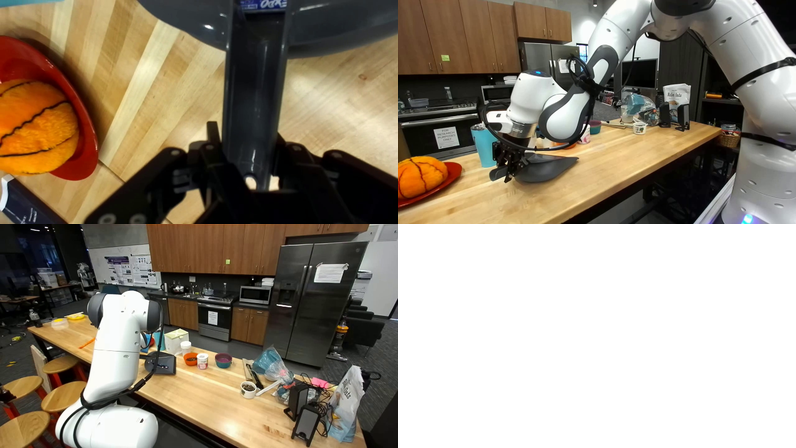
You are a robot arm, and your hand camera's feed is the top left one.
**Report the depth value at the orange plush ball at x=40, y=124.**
11 in

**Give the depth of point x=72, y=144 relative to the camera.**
13 in

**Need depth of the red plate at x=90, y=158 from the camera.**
14 in

